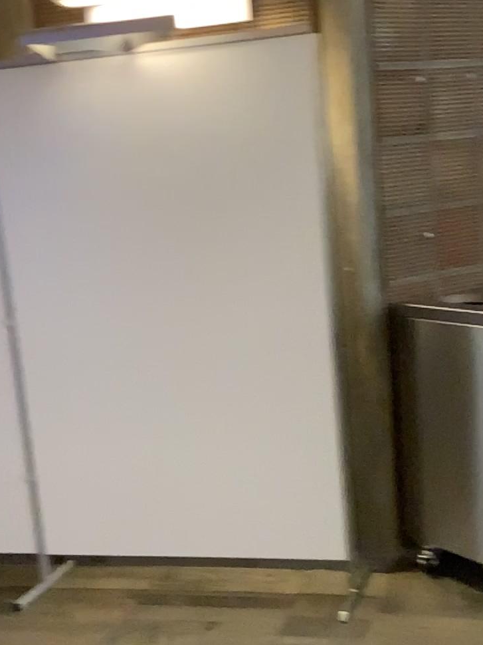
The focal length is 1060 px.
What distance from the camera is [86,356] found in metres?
3.87

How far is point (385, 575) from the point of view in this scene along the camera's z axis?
12.7 ft

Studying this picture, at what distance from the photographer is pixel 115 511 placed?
3961mm

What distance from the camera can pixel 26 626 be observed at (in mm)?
3691

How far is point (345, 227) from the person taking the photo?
3.73 metres

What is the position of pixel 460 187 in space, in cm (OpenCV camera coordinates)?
(83, -51, 400)

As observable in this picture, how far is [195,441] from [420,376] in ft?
2.79

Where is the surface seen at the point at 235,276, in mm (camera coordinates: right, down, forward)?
(-19, -157, 3658)

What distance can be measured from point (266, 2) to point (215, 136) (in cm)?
51

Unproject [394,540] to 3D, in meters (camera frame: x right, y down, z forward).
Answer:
(0.59, 0.83, 3.98)

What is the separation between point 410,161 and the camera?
3859mm

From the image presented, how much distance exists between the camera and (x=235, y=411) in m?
3.74

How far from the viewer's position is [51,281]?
3.86 metres

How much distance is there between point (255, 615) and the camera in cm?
362
